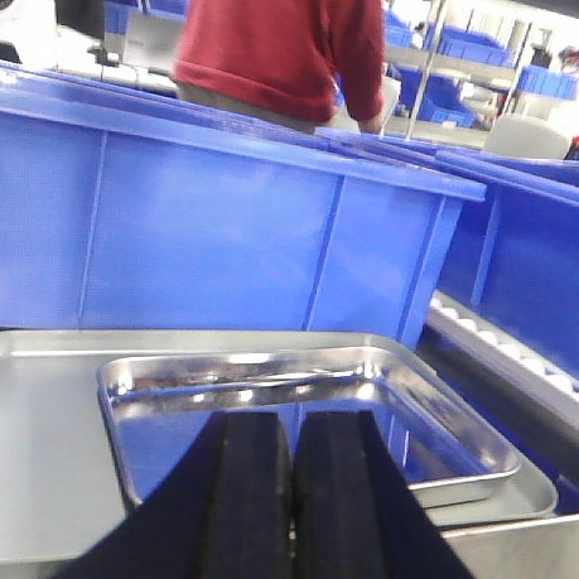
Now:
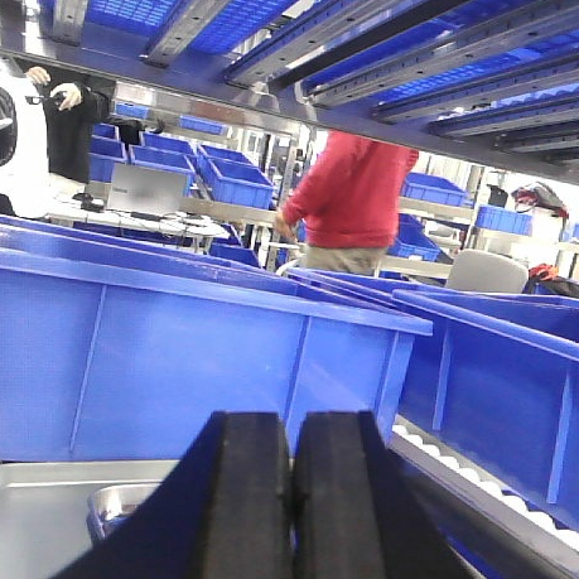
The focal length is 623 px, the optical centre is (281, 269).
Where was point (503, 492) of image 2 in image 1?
[548, 371]
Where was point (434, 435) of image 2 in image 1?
[472, 309]
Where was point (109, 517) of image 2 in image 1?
[121, 392]
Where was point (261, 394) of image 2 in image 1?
[288, 263]
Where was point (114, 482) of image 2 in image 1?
[127, 353]
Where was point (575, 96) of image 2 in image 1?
out of view
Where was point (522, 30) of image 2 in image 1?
out of view
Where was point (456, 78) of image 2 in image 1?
out of view
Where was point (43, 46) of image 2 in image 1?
out of view
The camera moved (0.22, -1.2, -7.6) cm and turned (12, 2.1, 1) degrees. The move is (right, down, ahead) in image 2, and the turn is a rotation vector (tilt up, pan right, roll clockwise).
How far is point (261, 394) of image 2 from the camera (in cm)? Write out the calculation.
In image 1: (288, 263)
Lens distortion: small
Without the rotation = (288, 263) rotated by (-12, -2.1, -1) degrees = (266, 395)
Parallax in x = 266 − 261 = 5 px, too small to triangulate
Depth ≈ 62.2 cm
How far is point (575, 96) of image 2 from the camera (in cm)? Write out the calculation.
In image 1: out of view, so can't triangulate
Depth ≈ 91.5 cm
